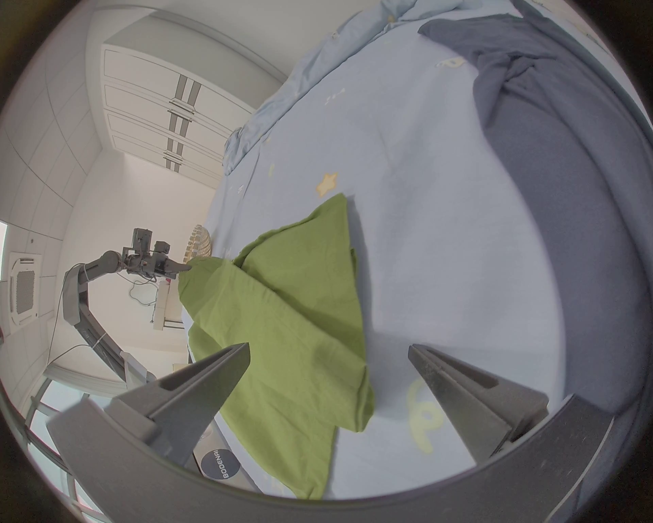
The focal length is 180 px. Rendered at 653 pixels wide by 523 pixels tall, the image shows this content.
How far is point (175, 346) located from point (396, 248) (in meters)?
3.78

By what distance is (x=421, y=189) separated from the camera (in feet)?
0.38

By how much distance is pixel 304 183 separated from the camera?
23.1 cm

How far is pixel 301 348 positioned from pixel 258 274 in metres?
0.11

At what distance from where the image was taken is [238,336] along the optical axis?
0.19 meters

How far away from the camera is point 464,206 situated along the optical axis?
9.2 centimetres

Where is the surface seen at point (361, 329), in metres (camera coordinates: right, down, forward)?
(0.024, 0.046, 0.113)

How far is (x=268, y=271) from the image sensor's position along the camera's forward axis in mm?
191

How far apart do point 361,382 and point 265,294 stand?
0.12 metres

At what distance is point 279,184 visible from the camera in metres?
0.29

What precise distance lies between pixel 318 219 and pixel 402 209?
0.08m

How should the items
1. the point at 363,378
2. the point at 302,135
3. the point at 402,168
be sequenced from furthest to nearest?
the point at 302,135
the point at 402,168
the point at 363,378

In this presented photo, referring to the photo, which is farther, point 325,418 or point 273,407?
point 273,407

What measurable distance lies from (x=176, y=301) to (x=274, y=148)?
330.3 cm

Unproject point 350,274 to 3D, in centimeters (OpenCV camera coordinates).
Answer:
(1.8, 1.0, 12.7)

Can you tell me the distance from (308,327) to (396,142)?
18.1cm

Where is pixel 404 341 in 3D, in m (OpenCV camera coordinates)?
(0.048, 0.049, 0.097)

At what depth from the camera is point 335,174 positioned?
18.9cm

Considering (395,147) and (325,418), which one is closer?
(325,418)

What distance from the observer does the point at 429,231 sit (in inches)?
4.12

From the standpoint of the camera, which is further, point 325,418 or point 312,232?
point 312,232

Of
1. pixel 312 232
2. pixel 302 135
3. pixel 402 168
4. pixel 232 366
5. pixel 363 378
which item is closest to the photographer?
pixel 232 366

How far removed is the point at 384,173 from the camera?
0.14 meters
